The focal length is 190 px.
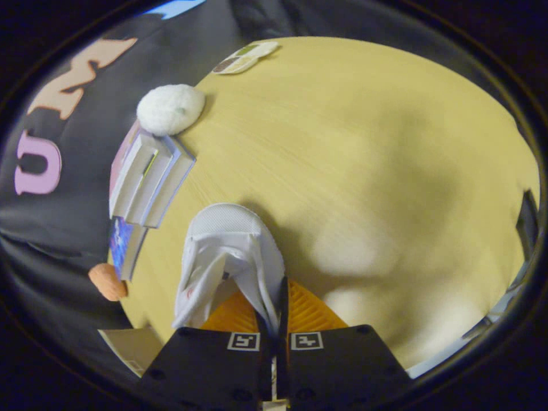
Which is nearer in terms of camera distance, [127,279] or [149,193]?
[149,193]

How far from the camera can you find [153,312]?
28.4 cm

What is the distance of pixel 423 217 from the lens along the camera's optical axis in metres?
0.124

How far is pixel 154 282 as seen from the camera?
28.7 cm

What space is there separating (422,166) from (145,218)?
406 millimetres

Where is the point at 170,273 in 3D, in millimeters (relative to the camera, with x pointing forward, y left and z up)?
(264, 177, -131)

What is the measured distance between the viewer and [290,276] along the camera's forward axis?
0.166 meters

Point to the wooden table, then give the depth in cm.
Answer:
(362,143), 16.3 cm

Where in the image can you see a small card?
[244,57]

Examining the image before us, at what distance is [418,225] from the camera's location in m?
0.125

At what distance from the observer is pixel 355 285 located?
13.8 cm

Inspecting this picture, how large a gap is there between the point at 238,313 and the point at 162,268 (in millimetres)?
266

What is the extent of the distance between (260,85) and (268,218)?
262 millimetres

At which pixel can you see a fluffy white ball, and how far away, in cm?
(170,108), 24.2 cm

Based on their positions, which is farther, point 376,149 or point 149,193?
point 149,193

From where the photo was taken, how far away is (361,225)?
150 millimetres

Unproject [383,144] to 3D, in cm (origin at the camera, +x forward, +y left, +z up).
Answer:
(15.2, -10.6, 6.9)

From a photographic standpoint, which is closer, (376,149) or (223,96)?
(376,149)

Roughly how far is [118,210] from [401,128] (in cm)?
42.7

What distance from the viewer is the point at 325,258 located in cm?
15.7

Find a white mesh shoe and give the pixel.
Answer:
(225, 250)
